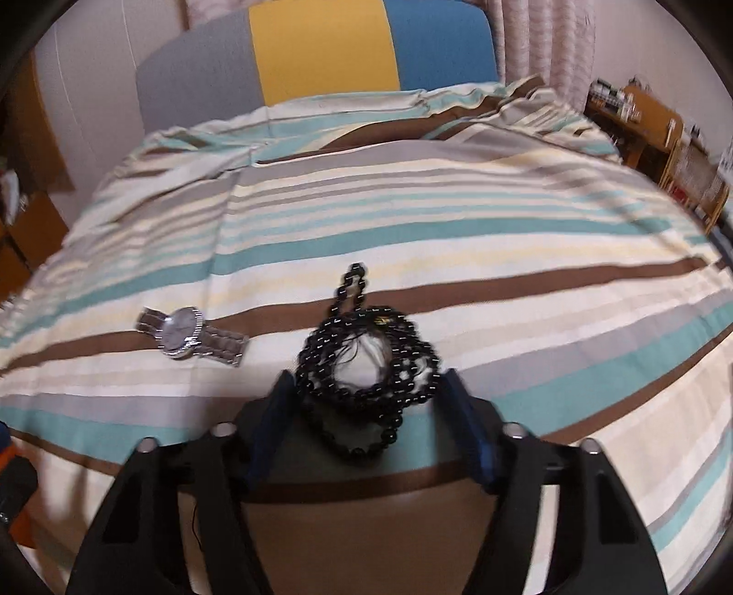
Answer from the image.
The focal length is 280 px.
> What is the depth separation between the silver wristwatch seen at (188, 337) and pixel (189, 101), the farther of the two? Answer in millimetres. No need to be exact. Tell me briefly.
369 millimetres more distance.
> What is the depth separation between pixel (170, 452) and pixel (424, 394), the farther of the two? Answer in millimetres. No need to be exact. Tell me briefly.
45 millimetres more distance.
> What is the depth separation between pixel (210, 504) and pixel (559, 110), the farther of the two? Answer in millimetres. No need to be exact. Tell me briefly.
431 millimetres more distance.
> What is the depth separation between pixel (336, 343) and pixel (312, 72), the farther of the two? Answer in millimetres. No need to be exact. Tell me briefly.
420 millimetres more distance.
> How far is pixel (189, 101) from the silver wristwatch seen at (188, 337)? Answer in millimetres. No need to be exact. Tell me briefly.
About 789 millimetres, straight-line.
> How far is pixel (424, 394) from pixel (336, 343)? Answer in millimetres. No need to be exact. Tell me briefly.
Just about 45 millimetres.
